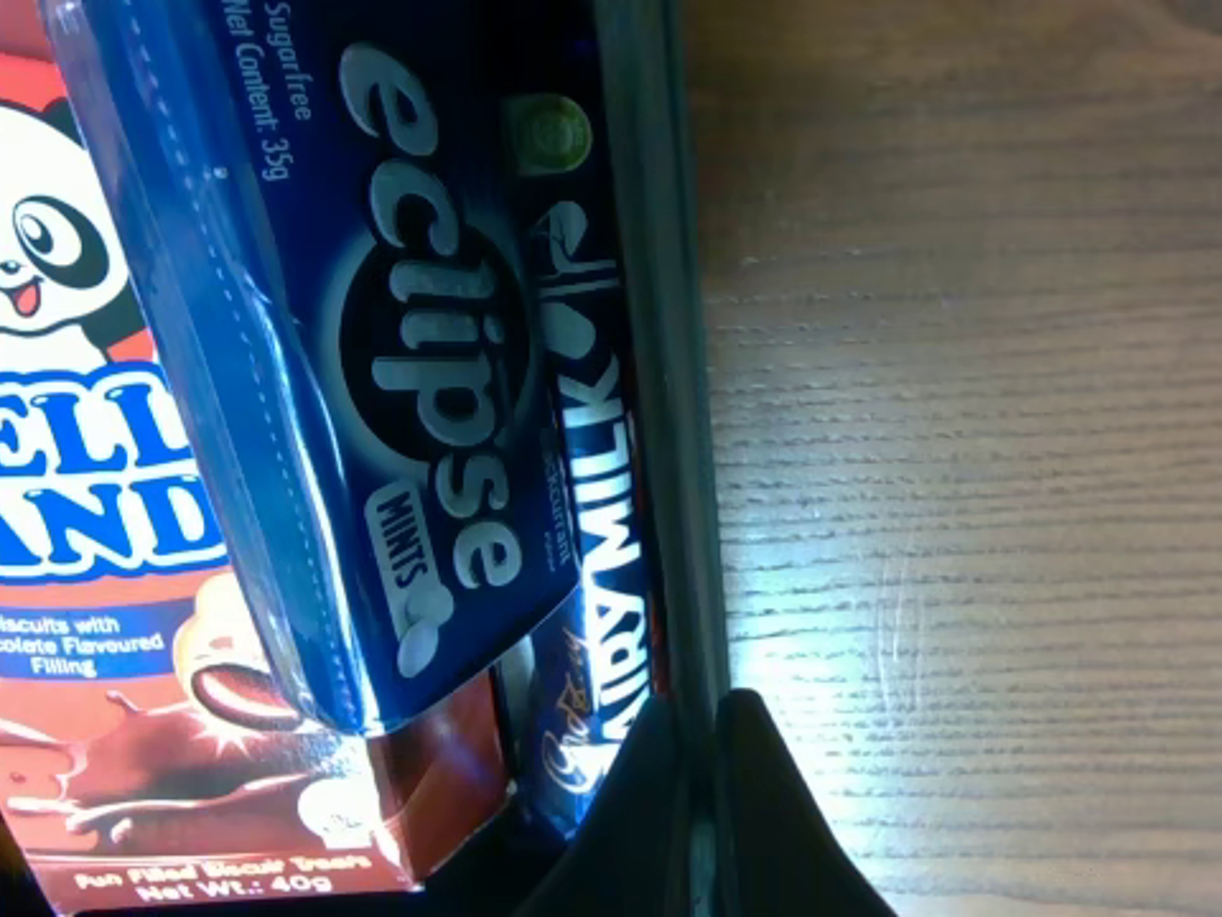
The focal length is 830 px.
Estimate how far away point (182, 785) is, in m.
0.117
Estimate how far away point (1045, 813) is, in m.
0.179
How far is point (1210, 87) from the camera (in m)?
0.128
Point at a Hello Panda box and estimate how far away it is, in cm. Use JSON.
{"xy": [184, 798], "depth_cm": 11.8}
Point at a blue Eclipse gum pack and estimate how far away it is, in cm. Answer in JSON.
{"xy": [286, 115], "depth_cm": 7.3}
